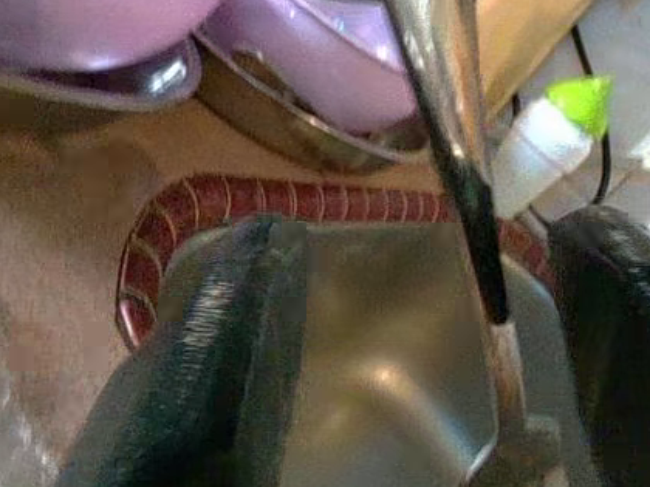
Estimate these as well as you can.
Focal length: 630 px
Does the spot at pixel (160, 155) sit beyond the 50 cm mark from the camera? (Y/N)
N
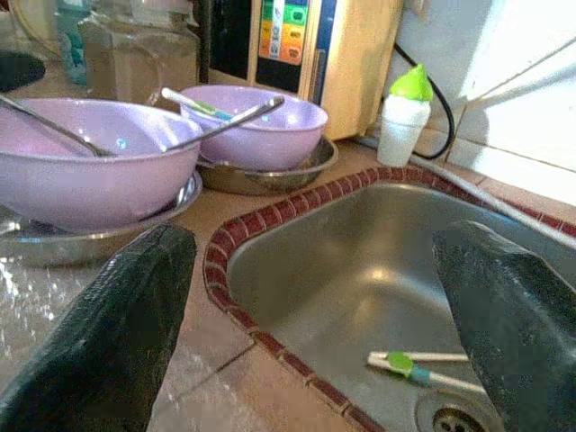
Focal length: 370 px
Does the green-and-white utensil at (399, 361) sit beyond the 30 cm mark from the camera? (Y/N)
Y
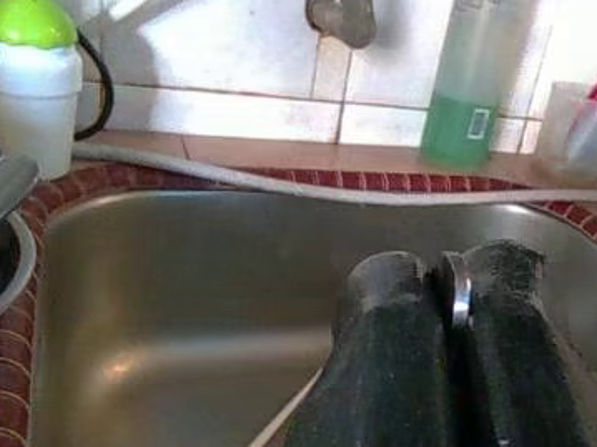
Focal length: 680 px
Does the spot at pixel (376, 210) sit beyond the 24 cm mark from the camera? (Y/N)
Y
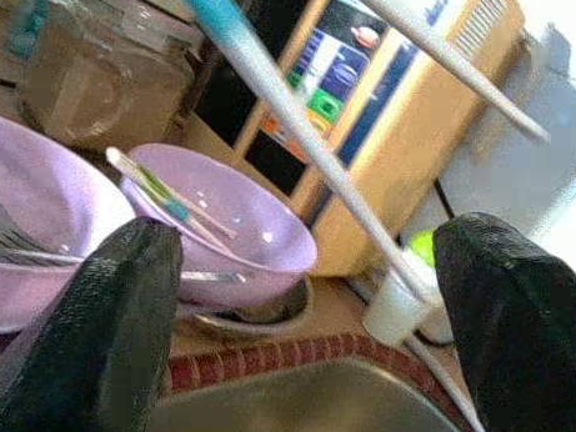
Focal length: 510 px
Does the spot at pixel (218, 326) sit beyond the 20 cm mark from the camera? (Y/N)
Y
